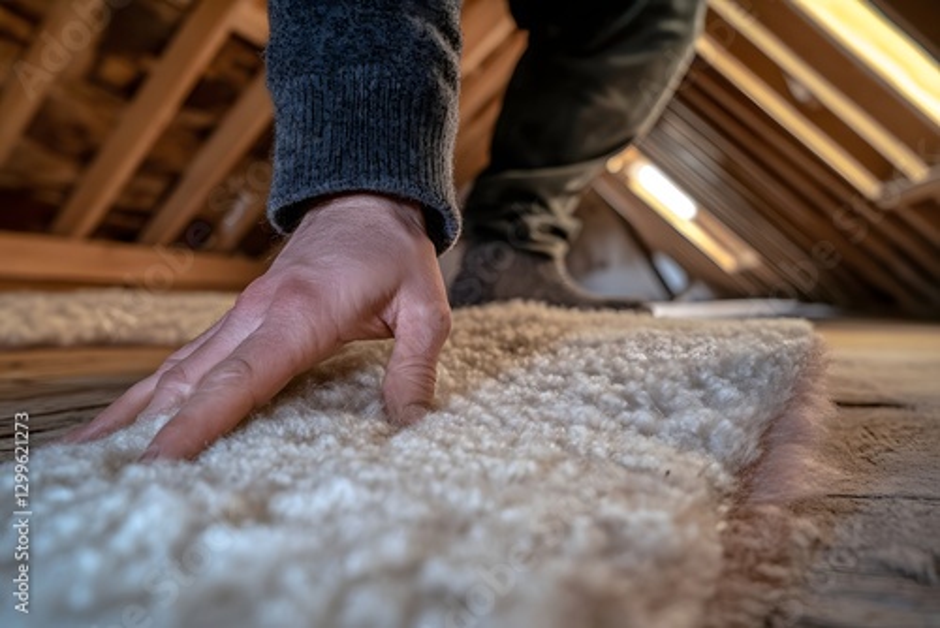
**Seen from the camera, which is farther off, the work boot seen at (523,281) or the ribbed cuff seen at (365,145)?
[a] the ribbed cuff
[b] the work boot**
b

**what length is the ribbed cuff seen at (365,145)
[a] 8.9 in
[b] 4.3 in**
b

